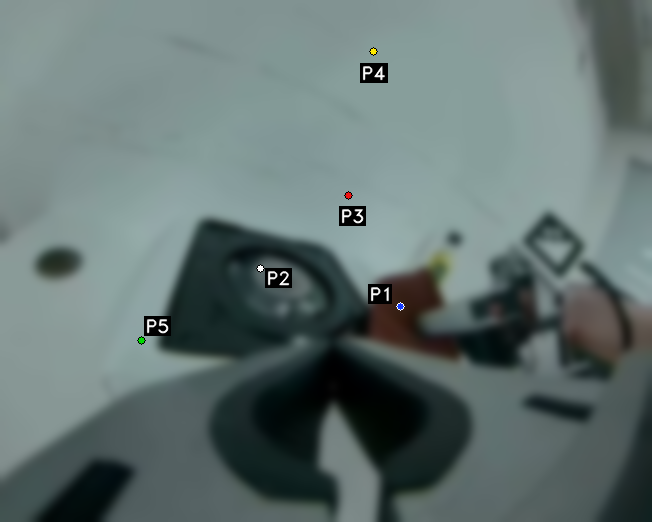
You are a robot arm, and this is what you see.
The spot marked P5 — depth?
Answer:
I'd say 11.3cm.
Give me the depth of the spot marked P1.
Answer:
I'd estimate 22.8cm.
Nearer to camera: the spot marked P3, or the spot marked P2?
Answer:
That's the spot marked P2.
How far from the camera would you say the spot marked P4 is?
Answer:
Approximately 25.2cm.
